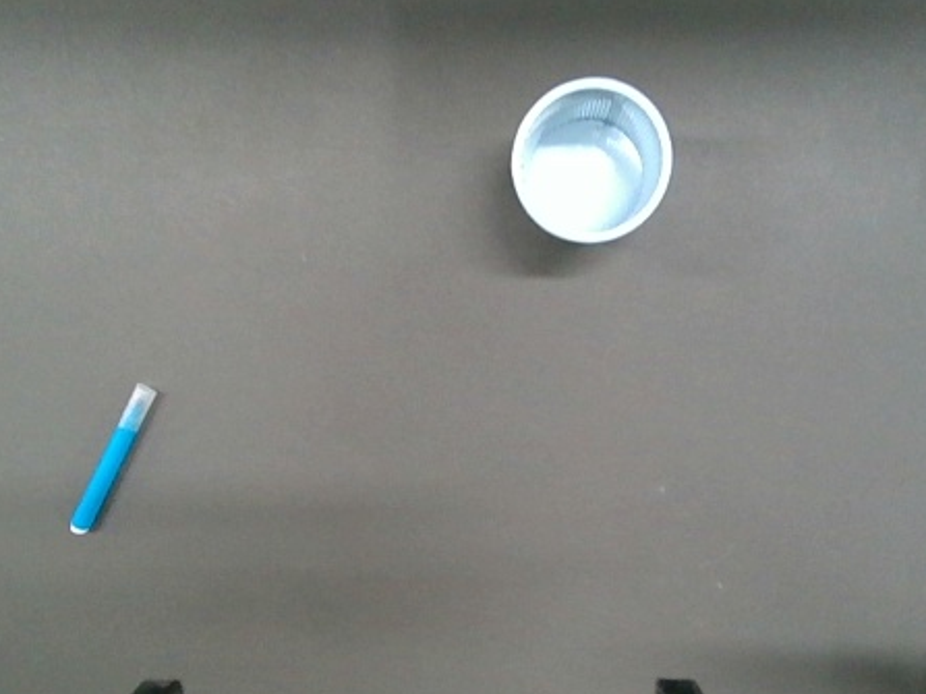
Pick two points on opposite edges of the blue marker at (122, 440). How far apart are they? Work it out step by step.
Real size ≈ 13.4 cm
Endpoints: (78, 533), (149, 385)
Size in the image = √((149 − 78)² + (533 − 385)²) = 164 px
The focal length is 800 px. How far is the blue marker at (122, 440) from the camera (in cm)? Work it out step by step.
Distance from the camera = focal length × real size ÷ size in the image = 800 × 13.4 ÷ 164 = 65.4 cm
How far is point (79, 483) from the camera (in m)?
0.63
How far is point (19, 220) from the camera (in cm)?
59.5
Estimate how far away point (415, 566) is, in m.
0.62
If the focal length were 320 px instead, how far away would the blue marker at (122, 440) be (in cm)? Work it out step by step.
Distance from the camera = focal length × real size ÷ size in the image = 320 × 13.4 ÷ 164 = 26.1 cm
